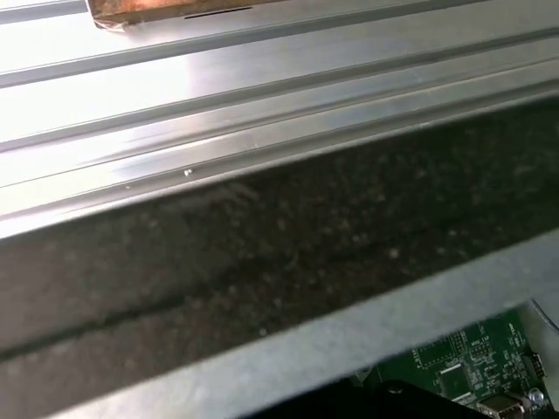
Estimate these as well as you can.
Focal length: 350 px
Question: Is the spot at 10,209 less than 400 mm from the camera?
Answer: yep

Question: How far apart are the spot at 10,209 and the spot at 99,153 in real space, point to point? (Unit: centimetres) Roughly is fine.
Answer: 5

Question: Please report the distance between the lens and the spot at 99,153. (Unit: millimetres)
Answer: 192

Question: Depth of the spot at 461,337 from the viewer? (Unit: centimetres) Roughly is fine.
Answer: 19

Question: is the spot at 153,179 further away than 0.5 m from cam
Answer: nope

